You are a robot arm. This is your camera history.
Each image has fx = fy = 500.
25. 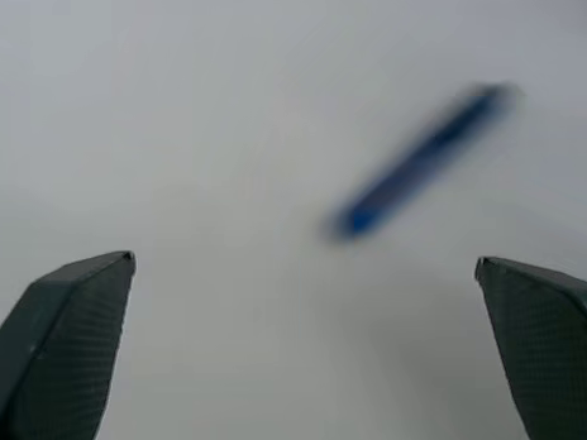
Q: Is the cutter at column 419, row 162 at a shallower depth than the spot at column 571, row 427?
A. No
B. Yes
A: A.
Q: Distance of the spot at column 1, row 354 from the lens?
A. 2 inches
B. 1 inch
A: A.
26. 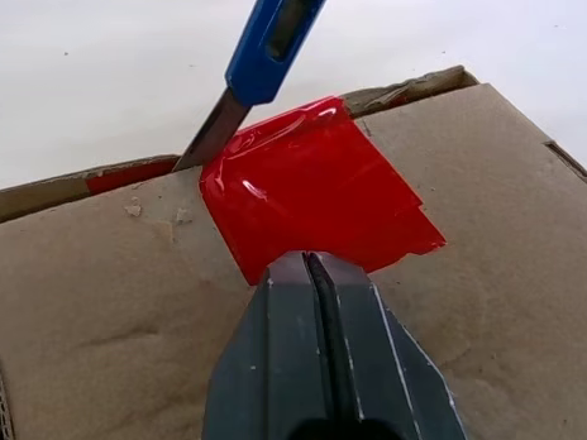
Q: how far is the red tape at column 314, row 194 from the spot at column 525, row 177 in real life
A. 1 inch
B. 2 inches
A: B.
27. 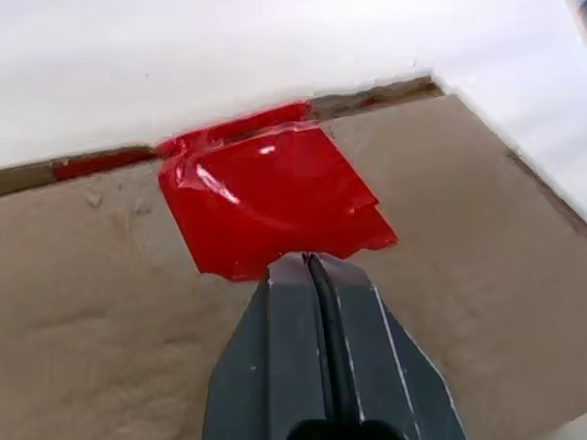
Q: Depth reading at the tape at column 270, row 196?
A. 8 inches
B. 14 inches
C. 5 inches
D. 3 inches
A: C.
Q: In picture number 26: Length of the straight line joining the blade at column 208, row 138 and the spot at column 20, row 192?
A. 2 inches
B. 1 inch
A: A.
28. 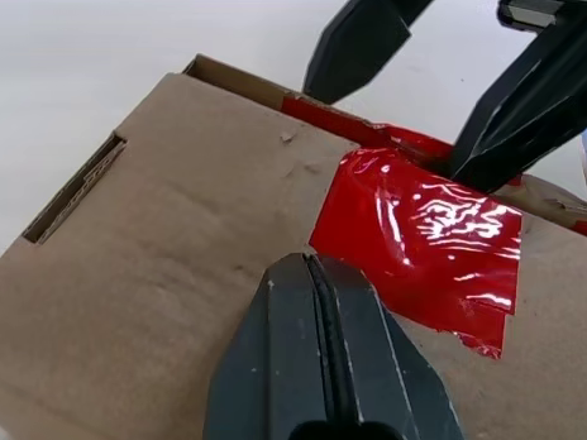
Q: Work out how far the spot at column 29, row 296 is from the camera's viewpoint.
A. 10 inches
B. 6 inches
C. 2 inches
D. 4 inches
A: D.
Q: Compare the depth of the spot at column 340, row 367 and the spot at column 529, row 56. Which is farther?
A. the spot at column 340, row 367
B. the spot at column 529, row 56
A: B.
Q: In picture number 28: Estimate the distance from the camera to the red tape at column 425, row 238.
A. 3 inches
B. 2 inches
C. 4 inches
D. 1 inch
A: C.
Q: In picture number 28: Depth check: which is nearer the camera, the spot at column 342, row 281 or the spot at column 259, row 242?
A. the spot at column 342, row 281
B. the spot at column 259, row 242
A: A.
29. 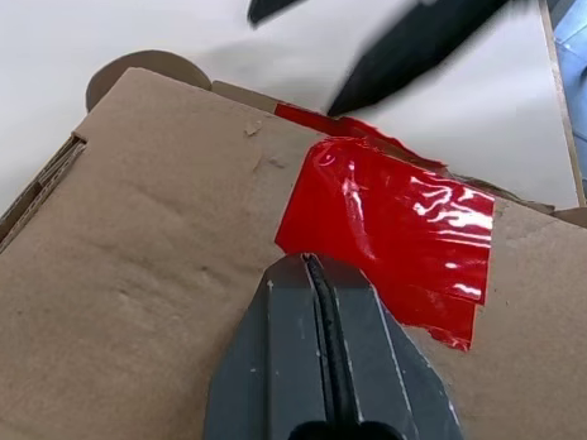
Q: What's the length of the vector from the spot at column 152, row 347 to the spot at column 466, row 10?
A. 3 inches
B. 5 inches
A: B.
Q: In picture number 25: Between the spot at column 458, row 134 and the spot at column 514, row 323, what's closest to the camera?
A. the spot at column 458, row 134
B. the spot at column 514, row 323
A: B.
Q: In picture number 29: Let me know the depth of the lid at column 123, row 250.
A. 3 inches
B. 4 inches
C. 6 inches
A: B.
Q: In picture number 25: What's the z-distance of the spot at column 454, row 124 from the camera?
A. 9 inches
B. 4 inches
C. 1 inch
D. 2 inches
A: A.
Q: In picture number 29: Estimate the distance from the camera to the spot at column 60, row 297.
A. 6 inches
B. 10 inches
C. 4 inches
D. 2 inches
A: C.
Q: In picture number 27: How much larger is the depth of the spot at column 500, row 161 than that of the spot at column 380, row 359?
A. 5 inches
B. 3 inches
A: B.
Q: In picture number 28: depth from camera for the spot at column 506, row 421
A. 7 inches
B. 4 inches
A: B.
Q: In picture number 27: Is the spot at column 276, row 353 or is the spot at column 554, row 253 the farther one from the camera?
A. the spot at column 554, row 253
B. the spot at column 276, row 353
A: A.
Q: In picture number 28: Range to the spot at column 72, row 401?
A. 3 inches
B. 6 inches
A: A.
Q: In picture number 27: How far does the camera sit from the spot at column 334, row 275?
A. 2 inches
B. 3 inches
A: B.
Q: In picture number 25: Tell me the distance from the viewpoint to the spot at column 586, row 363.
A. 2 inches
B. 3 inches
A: B.
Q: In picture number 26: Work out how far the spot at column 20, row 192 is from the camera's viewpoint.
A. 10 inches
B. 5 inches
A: B.
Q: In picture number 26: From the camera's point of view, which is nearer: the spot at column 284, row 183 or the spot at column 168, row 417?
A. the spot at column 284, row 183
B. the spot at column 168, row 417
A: B.
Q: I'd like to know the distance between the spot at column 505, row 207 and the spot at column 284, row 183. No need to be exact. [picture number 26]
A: 2 inches
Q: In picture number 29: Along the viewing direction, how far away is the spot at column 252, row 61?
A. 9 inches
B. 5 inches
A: A.
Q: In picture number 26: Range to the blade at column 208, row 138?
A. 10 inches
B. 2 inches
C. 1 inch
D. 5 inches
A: D.
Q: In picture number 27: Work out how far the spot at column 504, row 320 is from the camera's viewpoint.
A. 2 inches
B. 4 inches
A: B.
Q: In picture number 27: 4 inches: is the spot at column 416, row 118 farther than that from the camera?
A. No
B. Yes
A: B.
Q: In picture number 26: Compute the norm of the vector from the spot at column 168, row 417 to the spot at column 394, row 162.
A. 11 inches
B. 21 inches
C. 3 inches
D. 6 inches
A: C.
